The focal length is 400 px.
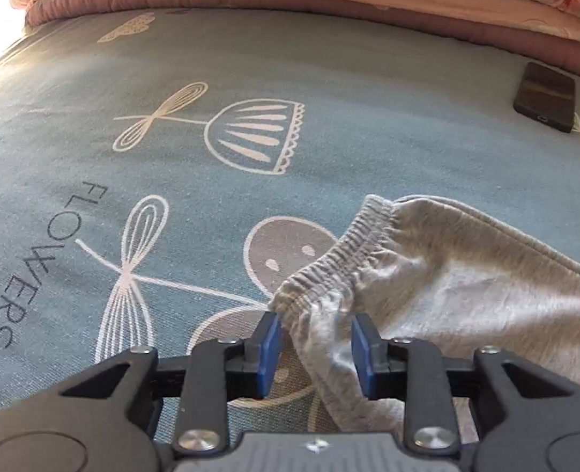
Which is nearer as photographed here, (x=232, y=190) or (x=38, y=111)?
(x=232, y=190)

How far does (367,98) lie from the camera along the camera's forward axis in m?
0.355

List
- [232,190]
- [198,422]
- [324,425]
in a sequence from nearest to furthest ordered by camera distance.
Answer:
[198,422], [324,425], [232,190]

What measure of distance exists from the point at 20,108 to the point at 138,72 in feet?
0.485

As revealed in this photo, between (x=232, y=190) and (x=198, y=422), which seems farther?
(x=232, y=190)

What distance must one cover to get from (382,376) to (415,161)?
0.747ft

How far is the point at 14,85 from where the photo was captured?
41.3cm

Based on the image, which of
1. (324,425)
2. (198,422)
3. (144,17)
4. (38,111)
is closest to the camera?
(198,422)

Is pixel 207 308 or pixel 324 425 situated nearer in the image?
pixel 324 425

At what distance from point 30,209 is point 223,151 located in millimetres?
159

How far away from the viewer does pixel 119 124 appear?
0.327 m

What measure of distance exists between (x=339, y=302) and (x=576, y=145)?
13.09 inches

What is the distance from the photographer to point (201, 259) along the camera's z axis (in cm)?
23.3

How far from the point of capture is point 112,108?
34.7 cm

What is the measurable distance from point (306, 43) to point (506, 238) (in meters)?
0.348

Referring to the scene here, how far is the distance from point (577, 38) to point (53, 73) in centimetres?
72.1

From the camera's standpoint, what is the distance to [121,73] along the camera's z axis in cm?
40.0

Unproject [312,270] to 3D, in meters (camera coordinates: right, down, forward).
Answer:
(0.011, 0.017, 0.193)

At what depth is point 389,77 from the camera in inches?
15.43

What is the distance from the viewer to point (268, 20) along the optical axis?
50.7 centimetres

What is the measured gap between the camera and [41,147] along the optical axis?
31.3 cm

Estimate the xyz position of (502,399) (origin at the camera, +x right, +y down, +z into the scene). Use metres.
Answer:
(0.042, 0.033, 0.067)

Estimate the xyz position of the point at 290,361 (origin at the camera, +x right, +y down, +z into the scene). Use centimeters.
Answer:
(0.0, 6.3, 19.4)
